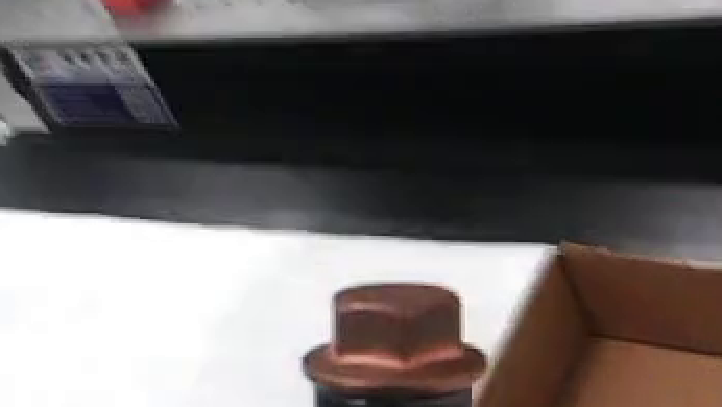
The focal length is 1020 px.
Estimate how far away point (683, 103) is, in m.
0.605
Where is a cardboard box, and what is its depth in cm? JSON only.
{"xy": [718, 374], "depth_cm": 44.7}
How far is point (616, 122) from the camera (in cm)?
63.3
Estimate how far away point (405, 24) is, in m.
0.671
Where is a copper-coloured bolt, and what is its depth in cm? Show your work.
Position in the image: (397, 343)
Edges: (395, 284), (395, 391)
Apparent span = 391 − 284 = 107 px
Actual span ≈ 1.2 cm
Distance = focal length × actual span ÷ apparent span = 1020 × 1.2 ÷ 107 = 11.4 cm
